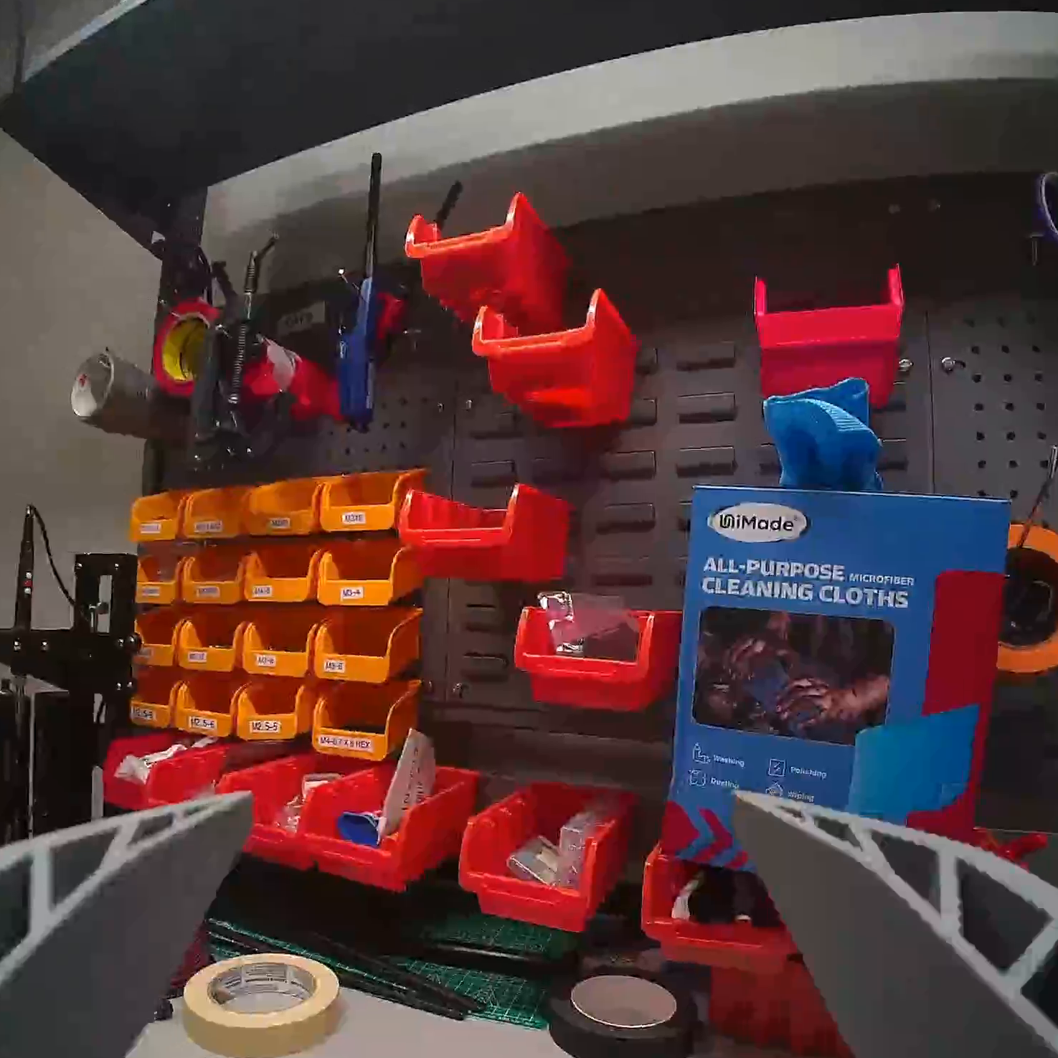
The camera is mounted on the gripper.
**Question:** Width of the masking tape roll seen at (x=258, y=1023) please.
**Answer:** About 11.3 cm.

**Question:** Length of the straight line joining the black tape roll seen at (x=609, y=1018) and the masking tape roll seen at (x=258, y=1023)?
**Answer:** About 24.6 cm.

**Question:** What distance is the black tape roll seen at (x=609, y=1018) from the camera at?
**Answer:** About 48.0 cm.

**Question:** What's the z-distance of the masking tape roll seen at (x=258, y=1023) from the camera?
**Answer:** About 45.1 cm.

